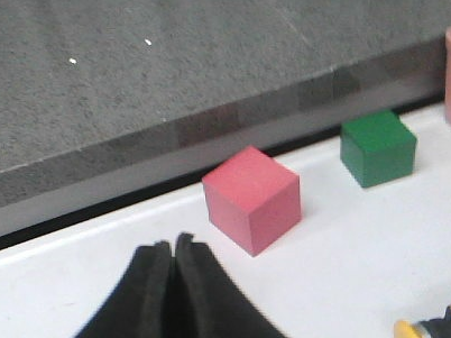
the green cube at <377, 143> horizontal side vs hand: right
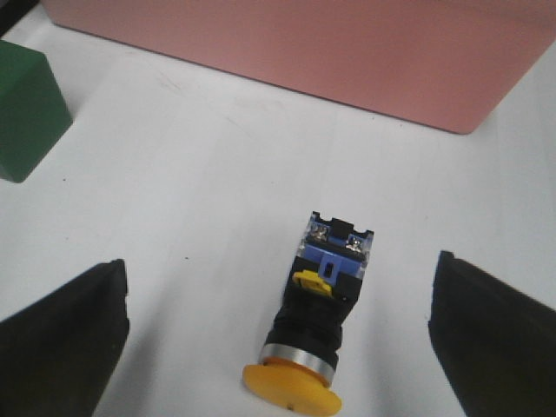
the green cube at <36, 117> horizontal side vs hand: left
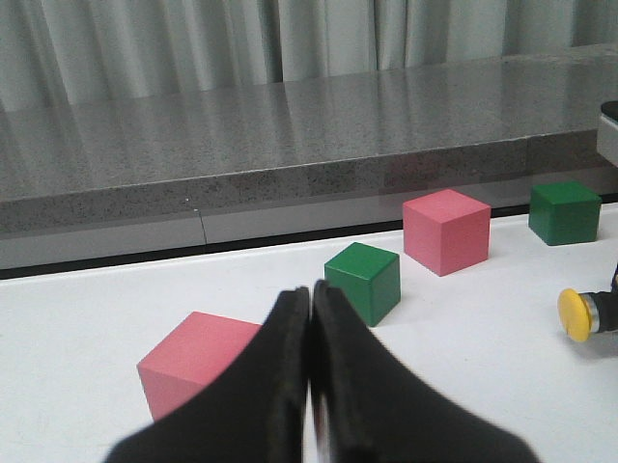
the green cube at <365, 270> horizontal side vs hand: right
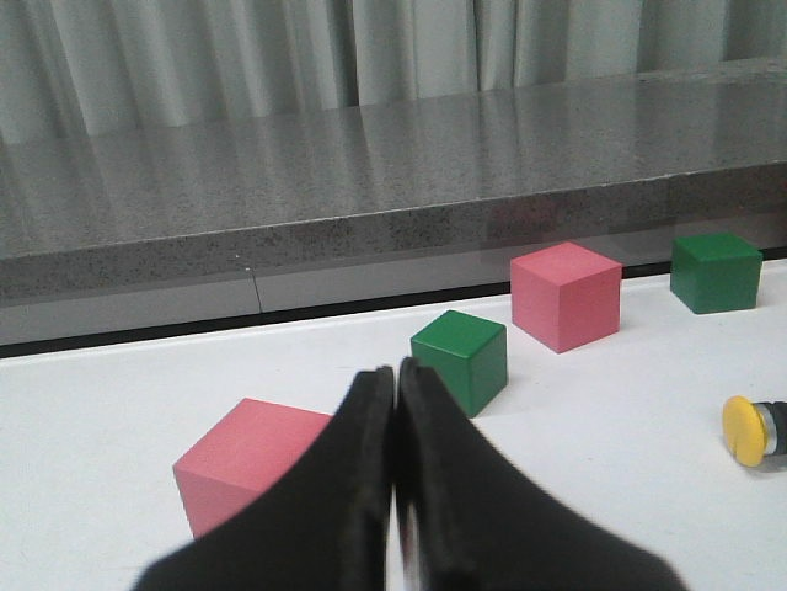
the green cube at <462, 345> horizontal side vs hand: right
